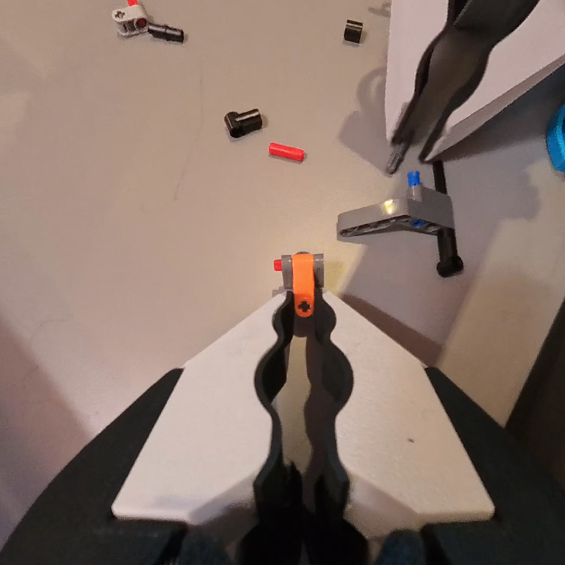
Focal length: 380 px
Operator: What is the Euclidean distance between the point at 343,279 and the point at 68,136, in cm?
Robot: ~14.2 cm.
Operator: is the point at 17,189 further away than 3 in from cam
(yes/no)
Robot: Yes.
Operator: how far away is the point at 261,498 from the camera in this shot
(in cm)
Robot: ~6.6 cm.
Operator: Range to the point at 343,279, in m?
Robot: ~0.167 m.
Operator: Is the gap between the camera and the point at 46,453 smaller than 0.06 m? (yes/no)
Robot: No.
